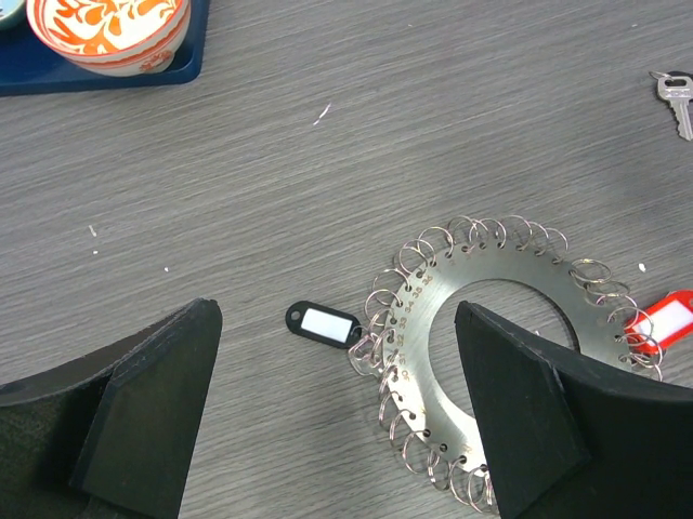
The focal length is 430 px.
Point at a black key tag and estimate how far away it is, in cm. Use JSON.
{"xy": [318, 323], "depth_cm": 25.8}
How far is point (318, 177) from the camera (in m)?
0.300
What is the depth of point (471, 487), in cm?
22.3
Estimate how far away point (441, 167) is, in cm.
29.5
